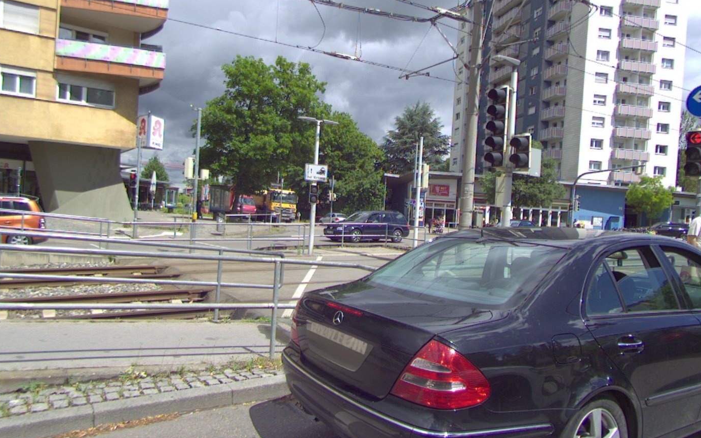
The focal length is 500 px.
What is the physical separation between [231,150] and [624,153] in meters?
57.4

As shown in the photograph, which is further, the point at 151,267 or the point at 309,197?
the point at 309,197

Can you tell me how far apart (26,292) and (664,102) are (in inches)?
3136

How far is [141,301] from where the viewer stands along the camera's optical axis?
26.2ft

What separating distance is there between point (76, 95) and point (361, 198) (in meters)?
41.2

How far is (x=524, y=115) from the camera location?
251ft

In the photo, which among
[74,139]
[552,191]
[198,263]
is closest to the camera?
[198,263]

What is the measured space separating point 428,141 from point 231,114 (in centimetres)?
5510

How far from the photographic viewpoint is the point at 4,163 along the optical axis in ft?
79.8

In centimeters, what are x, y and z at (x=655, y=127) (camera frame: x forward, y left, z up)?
(7008, -4052, 1172)

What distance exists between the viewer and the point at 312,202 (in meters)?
68.9

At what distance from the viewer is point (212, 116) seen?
97.0 feet

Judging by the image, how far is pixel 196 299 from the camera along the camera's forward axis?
28.5 feet

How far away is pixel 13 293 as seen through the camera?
779cm

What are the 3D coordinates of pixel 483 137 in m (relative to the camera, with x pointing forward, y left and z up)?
(8.95, -2.32, 1.38)

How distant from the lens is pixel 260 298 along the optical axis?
7855mm

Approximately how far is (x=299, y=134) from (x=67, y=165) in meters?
13.3

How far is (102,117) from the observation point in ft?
75.9

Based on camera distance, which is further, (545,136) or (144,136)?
(545,136)

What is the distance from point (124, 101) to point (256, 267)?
16.3m

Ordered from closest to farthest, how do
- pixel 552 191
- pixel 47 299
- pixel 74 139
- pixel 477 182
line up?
1. pixel 47 299
2. pixel 74 139
3. pixel 552 191
4. pixel 477 182

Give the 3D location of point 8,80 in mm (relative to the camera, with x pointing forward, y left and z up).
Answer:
(21342, 15447, 5992)

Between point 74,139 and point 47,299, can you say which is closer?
point 47,299
